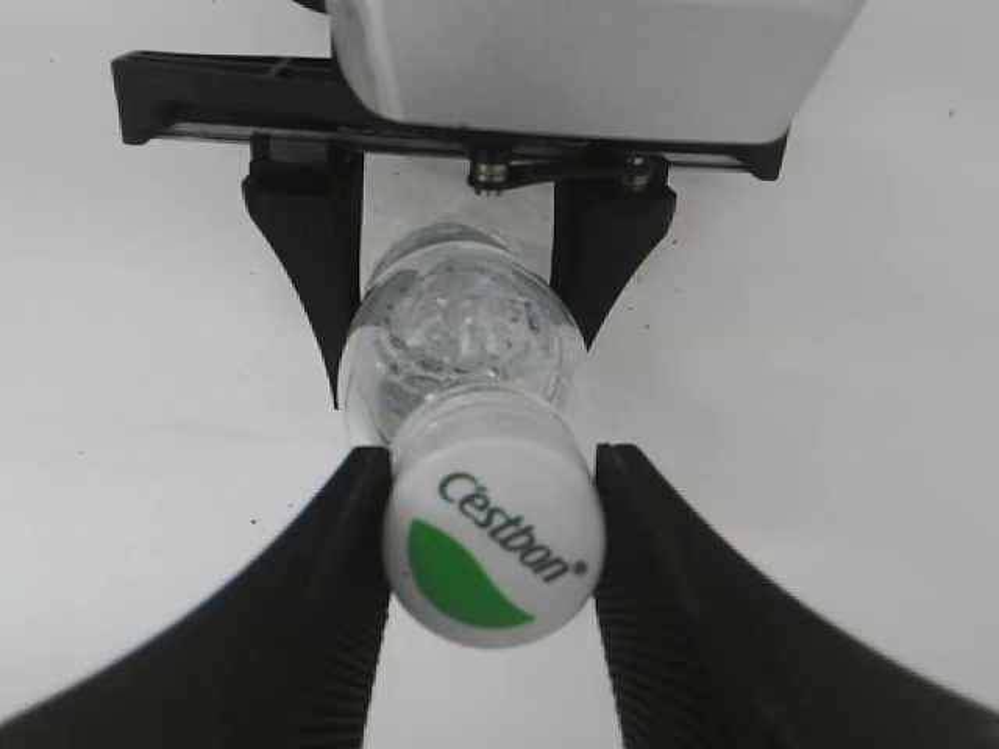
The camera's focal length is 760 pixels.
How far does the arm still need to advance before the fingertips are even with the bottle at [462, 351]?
approximately 0.038 meters
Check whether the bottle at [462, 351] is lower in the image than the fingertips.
no
